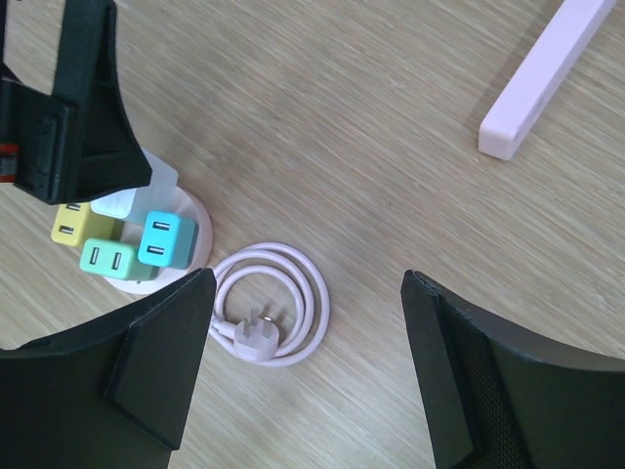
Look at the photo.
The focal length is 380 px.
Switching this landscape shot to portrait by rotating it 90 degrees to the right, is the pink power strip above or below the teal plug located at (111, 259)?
below

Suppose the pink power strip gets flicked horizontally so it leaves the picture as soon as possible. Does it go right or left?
right

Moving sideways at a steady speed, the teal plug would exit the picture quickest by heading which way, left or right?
left

